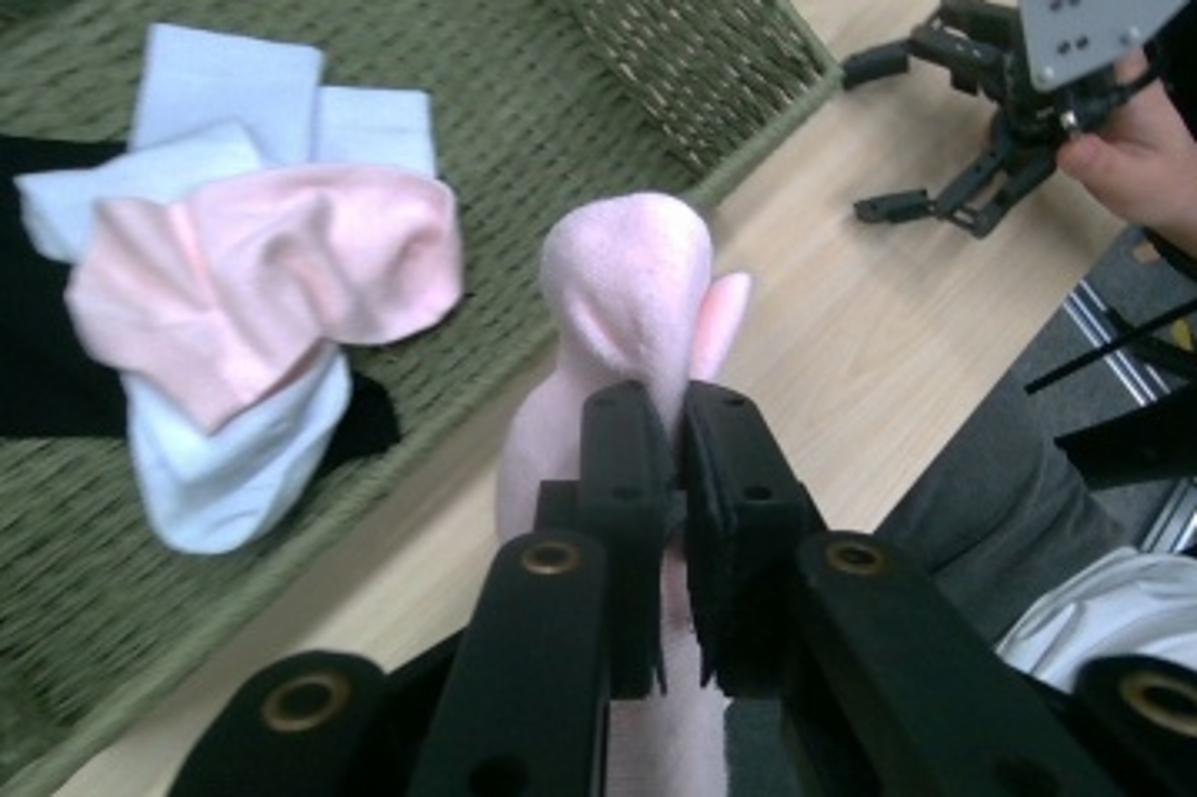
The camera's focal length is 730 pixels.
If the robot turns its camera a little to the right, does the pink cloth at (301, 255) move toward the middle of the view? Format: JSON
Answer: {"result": "no"}
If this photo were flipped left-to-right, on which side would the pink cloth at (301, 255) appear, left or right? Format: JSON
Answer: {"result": "right"}
